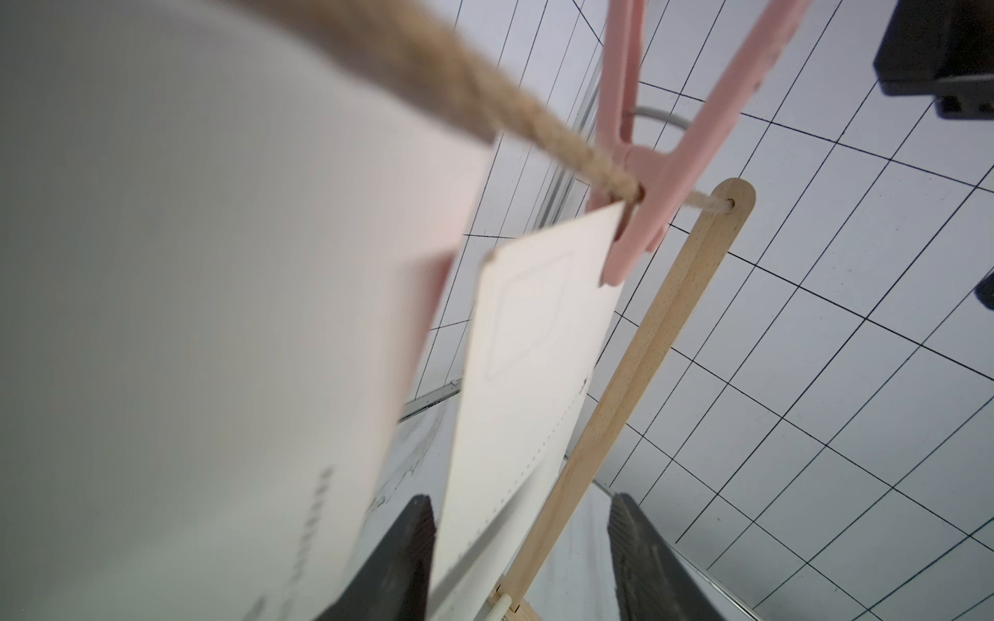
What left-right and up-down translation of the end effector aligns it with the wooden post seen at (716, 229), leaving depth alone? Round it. right 5 inches / up 1 inch
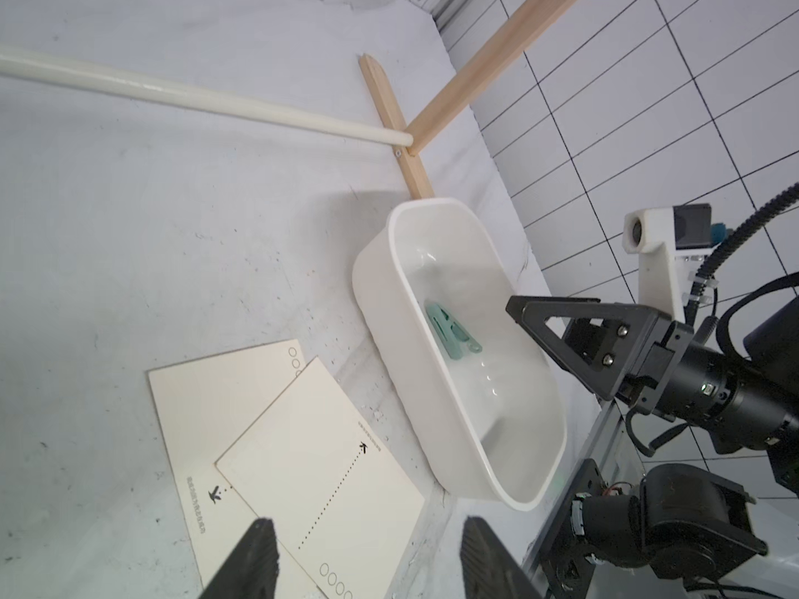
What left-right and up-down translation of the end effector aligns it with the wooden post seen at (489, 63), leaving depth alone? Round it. right 5 inches / up 5 inches
